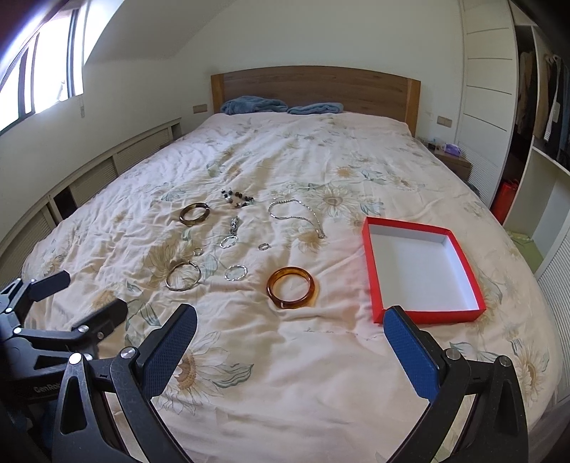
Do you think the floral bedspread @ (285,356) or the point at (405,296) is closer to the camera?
The floral bedspread @ (285,356).
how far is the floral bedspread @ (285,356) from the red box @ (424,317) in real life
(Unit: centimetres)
19.3 centimetres.
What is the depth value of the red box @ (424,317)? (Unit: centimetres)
24.7 centimetres.
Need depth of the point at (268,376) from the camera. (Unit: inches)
8.8 inches.
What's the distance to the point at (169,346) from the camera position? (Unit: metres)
0.074 metres.
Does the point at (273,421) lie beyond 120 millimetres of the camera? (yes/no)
Yes.
